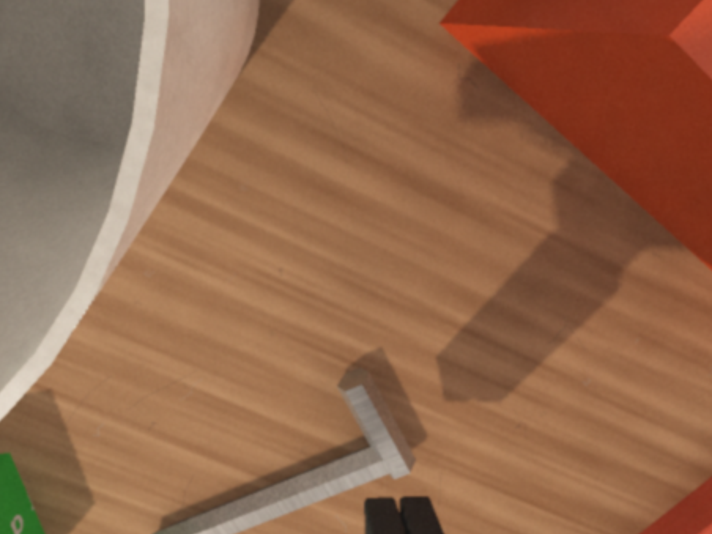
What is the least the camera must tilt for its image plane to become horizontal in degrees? Approx. 23°.
